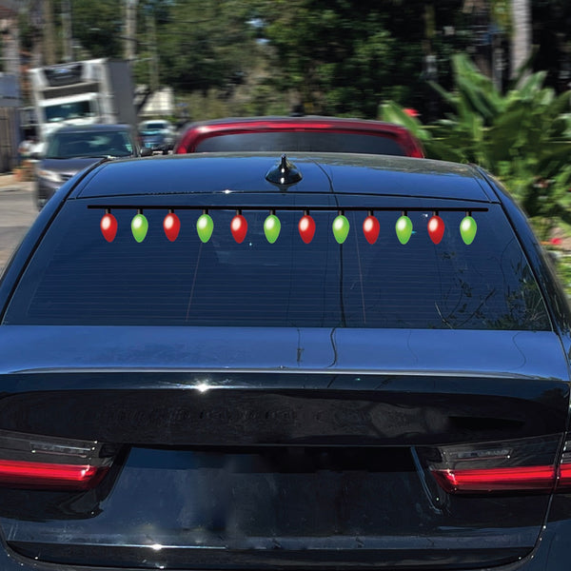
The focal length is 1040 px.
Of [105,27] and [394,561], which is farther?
[105,27]

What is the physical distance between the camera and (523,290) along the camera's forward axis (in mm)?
2904

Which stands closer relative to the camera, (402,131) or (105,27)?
(402,131)

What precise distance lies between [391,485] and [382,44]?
22.3 metres

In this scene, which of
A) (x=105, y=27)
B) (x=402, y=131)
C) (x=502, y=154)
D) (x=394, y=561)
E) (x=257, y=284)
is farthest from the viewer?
(x=105, y=27)

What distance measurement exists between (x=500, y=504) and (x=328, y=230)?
1088mm

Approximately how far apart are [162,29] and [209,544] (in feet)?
193

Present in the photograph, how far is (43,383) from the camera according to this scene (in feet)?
7.82

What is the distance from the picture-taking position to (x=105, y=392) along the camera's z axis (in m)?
2.35

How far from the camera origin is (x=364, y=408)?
2320 millimetres

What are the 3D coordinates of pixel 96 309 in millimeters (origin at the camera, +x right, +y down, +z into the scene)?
(-510, 66, 2809)

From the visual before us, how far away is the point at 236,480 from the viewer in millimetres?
2330

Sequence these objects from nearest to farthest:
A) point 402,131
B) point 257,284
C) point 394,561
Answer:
point 394,561, point 257,284, point 402,131

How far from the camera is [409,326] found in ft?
8.87

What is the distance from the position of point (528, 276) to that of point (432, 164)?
954mm

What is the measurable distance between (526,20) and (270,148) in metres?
7.56

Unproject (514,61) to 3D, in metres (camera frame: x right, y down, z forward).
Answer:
(3.15, -3.09, 14.32)

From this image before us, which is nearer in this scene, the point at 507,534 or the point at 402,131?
the point at 507,534

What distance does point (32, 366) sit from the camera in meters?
2.44

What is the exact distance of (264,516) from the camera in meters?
2.32

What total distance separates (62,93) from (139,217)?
29.5 metres

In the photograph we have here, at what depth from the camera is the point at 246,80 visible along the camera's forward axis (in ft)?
187

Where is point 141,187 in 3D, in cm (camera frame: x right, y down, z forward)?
(-46, -31, 335)
